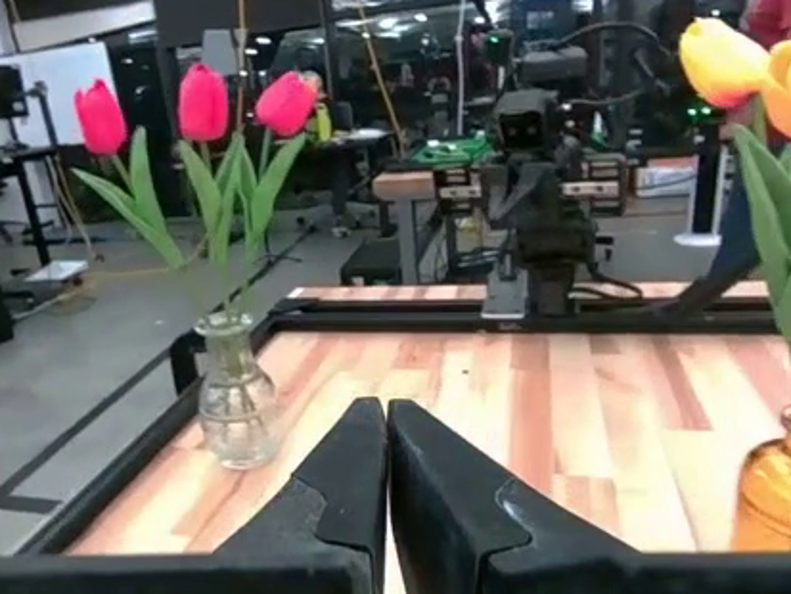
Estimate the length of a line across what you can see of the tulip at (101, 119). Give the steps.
Real span: about 4.7 cm
Edges: (93, 86), (110, 155)
Span in the image = sqrt((110 - 93)^2 + (155 - 86)^2) = 71 px
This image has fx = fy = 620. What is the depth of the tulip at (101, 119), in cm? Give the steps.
Distance from the camera = focal length * real span / span in the image = 620 * 4.7 / 71 = 41.0 cm
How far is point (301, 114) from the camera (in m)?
0.469
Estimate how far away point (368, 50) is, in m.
4.780
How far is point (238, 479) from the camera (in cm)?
54.4
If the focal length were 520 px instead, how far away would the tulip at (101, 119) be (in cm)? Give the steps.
Distance from the camera = focal length * real span / span in the image = 520 * 4.7 / 71 = 34.4 cm
